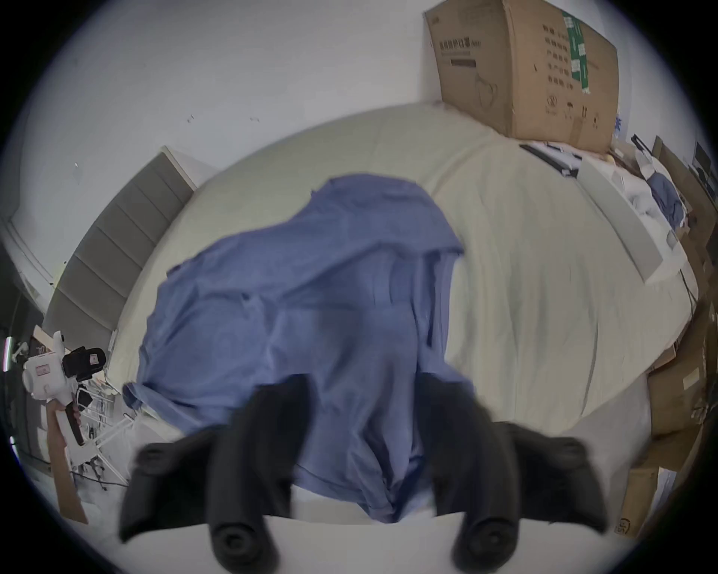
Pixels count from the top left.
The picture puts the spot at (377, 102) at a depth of 755 mm.
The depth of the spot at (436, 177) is 334 mm.
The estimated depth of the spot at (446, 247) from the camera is 247 mm.
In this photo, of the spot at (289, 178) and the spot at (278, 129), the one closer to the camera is the spot at (289, 178).
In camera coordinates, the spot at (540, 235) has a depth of 223 mm.
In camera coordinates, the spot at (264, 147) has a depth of 885 mm.
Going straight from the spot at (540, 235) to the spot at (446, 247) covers 153 mm.
